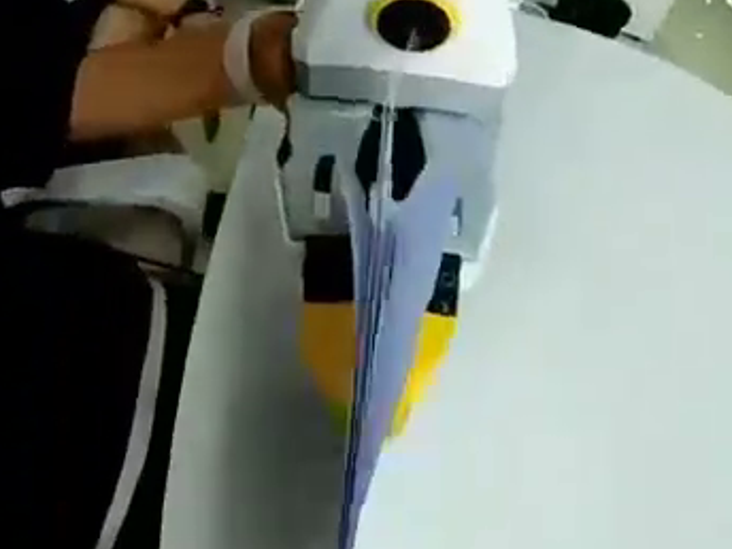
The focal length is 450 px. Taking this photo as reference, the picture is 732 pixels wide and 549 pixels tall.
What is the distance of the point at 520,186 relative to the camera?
32.0 cm

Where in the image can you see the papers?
(371,369)

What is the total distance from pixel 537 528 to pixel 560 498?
0.94 inches

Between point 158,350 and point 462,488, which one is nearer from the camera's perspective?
point 462,488

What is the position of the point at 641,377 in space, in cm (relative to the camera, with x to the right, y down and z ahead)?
(19.2, 6.0, 26.4)

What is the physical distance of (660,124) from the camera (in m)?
0.364

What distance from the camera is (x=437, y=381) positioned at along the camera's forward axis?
0.858 ft

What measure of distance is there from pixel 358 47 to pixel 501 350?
0.654 feet

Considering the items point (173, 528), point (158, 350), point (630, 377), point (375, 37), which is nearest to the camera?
point (375, 37)

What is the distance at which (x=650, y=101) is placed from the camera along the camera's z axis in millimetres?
378

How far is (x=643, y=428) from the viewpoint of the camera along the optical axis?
0.250 meters

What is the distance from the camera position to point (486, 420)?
0.252 m

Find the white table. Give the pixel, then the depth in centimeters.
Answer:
[679, 411], 25.5 centimeters

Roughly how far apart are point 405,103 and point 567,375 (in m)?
0.200

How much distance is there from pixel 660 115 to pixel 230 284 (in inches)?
17.09

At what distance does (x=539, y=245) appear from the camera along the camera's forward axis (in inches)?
11.82

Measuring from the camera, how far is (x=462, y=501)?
0.233m

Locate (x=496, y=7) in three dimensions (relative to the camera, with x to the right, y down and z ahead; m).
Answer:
(0.045, -0.096, 0.133)

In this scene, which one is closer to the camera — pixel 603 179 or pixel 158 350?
pixel 603 179
